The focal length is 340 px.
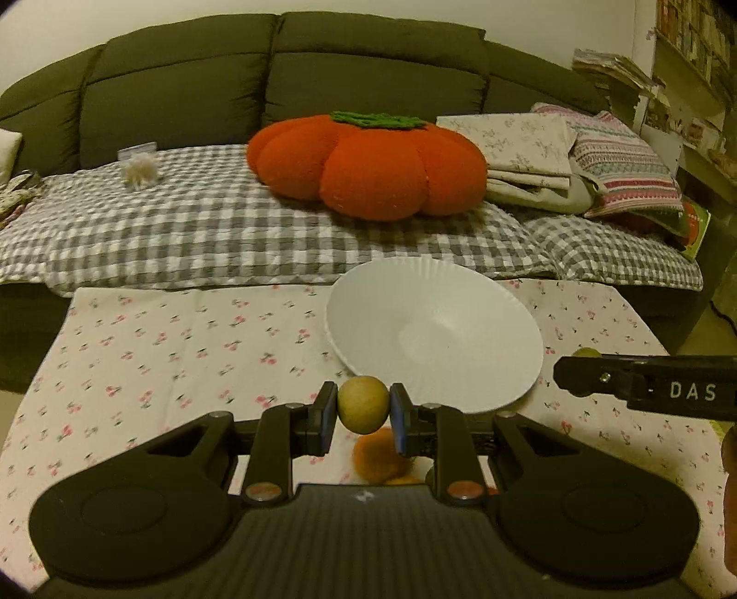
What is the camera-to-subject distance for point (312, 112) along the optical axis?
745mm

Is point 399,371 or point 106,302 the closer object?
point 399,371

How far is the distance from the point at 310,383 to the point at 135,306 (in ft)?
0.776

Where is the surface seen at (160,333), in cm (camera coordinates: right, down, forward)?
(-21.0, 2.5, 31.1)

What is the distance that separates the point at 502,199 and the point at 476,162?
197 mm

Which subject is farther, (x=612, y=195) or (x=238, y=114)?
(x=238, y=114)

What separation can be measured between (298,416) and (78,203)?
2.184 ft

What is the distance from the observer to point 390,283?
36.6 cm

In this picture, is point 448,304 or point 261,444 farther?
point 448,304

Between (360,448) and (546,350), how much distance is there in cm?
25.0

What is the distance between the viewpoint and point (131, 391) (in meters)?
0.251

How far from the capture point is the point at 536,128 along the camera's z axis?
0.583m

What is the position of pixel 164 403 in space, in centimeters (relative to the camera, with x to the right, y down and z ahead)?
(-17.0, 7.9, 24.9)

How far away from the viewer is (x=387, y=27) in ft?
2.230

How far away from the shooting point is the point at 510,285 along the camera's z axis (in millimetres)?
411

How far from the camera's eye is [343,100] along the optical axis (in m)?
0.738

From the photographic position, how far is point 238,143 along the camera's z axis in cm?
74.7

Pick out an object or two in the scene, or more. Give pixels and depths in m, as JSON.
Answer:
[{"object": "small round yellow-brown fruit", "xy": [363, 404], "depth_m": 0.132}, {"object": "cherry-print tablecloth", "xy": [184, 350], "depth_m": 0.298}]
